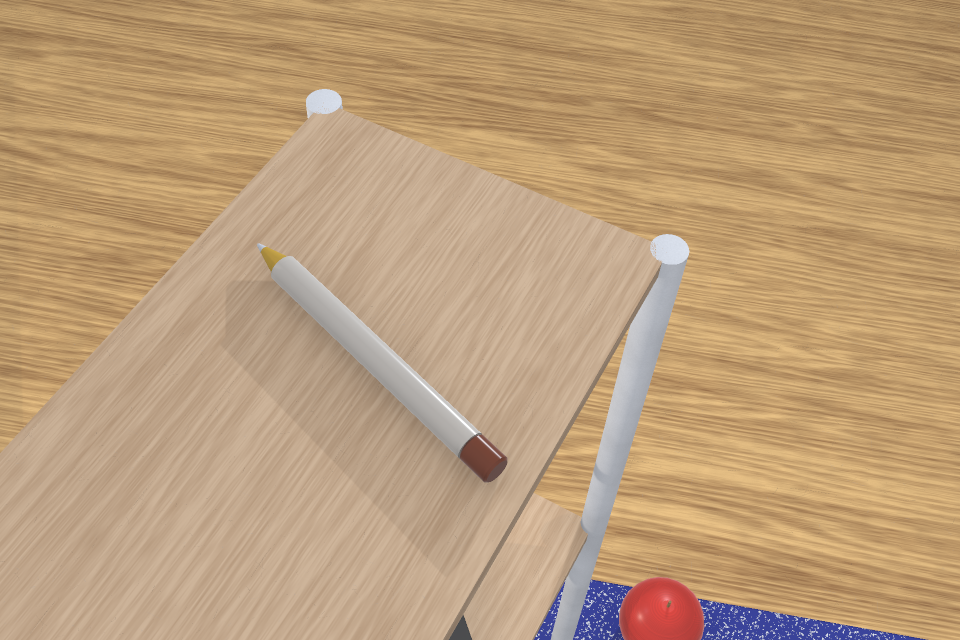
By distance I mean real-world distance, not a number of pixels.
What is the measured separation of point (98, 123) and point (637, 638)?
186.1 cm

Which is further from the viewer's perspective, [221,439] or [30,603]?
[221,439]

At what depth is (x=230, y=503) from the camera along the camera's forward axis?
16.06 inches

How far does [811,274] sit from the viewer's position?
7.176 ft

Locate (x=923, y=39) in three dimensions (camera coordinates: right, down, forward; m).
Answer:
(1.061, -0.671, 2.613)

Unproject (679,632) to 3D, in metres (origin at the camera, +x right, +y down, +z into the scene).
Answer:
(0.168, 0.263, 0.920)

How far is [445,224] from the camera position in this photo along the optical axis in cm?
49.0

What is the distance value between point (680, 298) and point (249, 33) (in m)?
1.19

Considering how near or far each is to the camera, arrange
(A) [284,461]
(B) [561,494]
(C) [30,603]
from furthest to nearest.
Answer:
(B) [561,494]
(A) [284,461]
(C) [30,603]

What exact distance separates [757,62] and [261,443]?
2337 millimetres

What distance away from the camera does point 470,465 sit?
1.351 ft

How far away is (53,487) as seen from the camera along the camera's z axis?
0.41 m

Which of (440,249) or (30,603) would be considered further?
(440,249)

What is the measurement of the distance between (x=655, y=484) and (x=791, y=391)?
13.17 inches

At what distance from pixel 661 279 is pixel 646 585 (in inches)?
20.63

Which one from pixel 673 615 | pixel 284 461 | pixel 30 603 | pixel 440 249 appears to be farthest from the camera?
pixel 673 615

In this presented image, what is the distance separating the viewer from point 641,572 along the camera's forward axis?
5.943ft

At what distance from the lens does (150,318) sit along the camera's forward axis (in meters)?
0.46

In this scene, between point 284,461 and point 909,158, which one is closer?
point 284,461

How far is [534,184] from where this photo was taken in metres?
2.30

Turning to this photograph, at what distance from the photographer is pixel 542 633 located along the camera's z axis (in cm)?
97.9

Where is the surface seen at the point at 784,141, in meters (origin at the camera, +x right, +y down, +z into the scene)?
(0.669, -0.392, 2.400)

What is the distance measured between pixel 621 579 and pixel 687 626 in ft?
2.94
